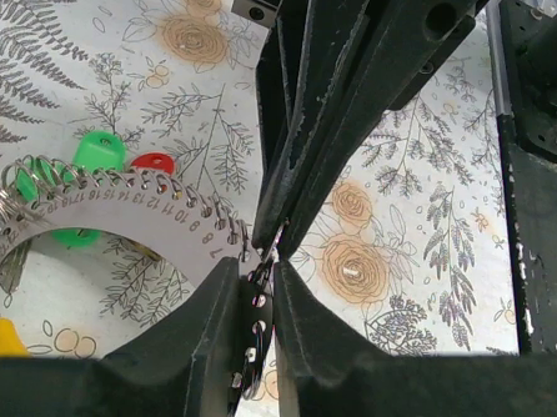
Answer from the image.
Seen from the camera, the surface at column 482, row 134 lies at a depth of 365 mm.
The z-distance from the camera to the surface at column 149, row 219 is 171 mm.
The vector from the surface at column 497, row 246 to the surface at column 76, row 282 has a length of 250 mm.
